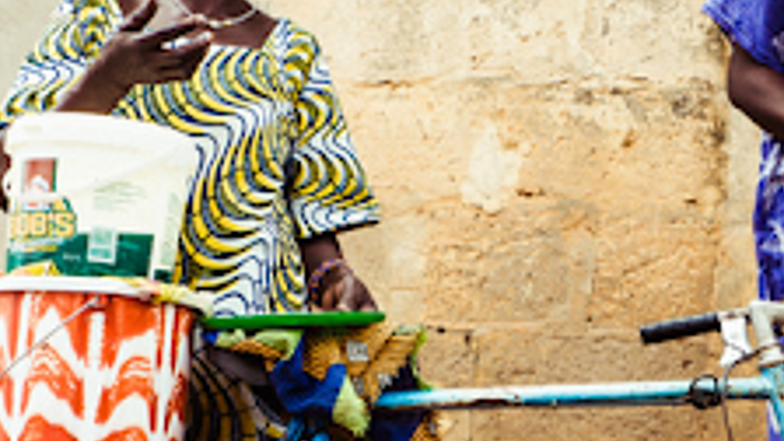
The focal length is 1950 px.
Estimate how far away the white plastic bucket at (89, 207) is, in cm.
252.3
